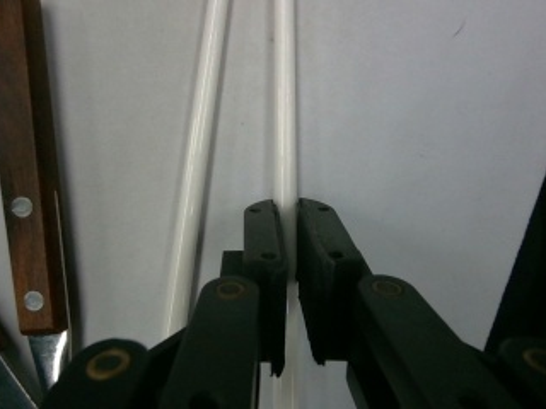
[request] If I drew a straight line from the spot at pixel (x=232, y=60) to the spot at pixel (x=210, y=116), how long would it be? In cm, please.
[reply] 1.8 centimeters
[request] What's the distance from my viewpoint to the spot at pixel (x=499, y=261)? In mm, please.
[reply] 113 millimeters
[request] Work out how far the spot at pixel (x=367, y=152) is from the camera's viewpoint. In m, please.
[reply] 0.111 meters
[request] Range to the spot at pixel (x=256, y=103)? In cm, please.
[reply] 10.9 centimeters
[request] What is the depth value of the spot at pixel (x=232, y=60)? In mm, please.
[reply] 109 millimeters
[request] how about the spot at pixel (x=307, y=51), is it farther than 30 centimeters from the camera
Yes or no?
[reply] No
